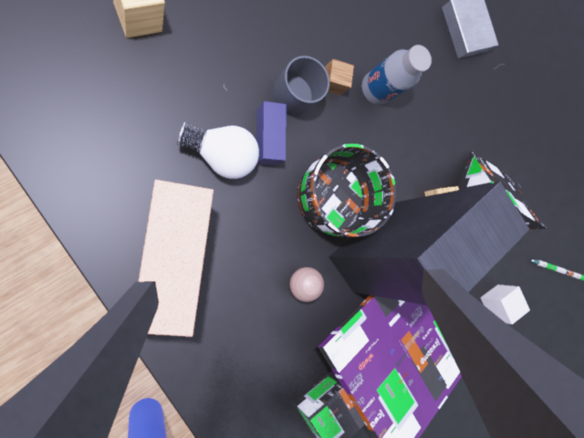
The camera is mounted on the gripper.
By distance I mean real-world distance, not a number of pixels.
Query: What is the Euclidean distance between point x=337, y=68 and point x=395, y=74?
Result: 0.071 metres
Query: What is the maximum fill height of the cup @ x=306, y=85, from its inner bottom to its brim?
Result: 0.048 metres
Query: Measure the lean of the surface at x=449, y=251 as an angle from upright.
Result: 90°
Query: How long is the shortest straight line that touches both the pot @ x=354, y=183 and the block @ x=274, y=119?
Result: 0.029 metres
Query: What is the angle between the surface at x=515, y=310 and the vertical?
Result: 90°
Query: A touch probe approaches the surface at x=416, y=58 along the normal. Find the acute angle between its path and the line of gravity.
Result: 0°
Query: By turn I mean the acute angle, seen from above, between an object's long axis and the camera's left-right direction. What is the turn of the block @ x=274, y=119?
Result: 89°
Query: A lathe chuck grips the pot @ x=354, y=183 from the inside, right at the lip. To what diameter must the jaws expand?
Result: 0.098 metres
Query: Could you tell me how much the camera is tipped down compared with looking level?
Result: 70°
